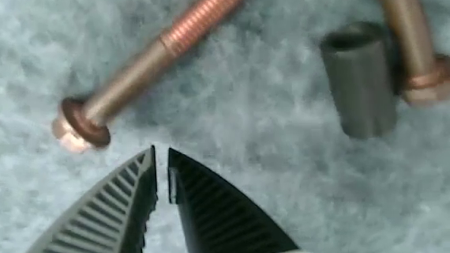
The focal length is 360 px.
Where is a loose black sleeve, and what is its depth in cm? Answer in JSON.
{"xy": [359, 81], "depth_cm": 10.8}
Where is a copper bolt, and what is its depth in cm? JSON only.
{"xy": [154, 57], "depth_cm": 11.1}
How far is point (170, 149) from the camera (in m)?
0.128
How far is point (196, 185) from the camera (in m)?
0.109
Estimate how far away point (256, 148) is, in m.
0.136
